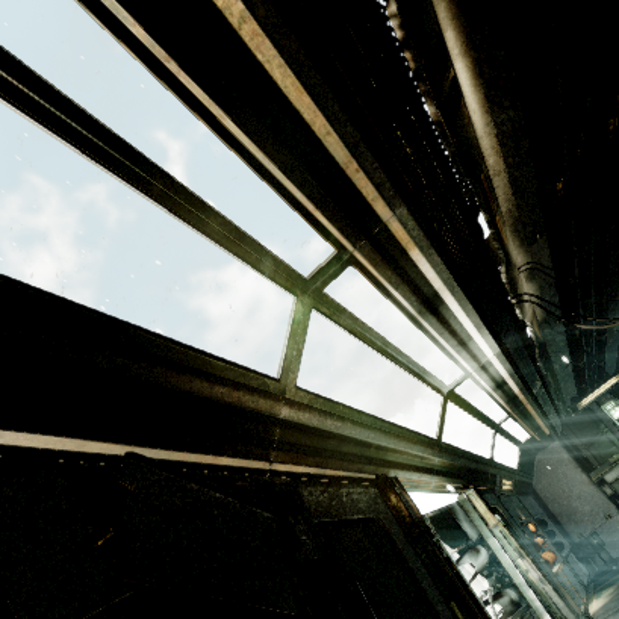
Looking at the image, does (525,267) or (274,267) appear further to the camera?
(525,267)

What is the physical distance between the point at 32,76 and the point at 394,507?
12.8 ft

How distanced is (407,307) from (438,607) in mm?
2498

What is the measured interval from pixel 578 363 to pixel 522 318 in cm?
538

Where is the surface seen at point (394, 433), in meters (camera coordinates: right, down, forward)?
(0.89, 1.29, 4.82)

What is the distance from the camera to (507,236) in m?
5.40

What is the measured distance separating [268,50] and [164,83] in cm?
46

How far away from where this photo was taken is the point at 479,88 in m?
3.76

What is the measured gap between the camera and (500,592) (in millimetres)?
6696

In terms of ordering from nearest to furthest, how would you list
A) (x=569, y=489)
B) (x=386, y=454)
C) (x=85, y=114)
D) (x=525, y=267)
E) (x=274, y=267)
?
(x=85, y=114) < (x=274, y=267) < (x=386, y=454) < (x=525, y=267) < (x=569, y=489)

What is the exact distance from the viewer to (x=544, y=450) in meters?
14.6

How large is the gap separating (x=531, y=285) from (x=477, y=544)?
4173 mm

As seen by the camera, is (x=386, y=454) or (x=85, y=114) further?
(x=386, y=454)

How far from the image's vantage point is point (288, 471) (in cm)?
329

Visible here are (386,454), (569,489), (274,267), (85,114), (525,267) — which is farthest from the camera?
(569,489)

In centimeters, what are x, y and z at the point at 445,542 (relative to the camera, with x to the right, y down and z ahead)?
(214, 365, 703)

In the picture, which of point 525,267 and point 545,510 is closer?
point 525,267

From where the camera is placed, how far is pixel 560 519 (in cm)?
1364

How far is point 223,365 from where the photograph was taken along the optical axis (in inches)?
109

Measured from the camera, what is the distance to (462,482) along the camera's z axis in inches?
281

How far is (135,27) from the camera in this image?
1964mm

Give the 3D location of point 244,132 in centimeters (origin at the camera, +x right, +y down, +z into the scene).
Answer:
(-29, -81, 243)

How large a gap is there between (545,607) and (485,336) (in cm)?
440
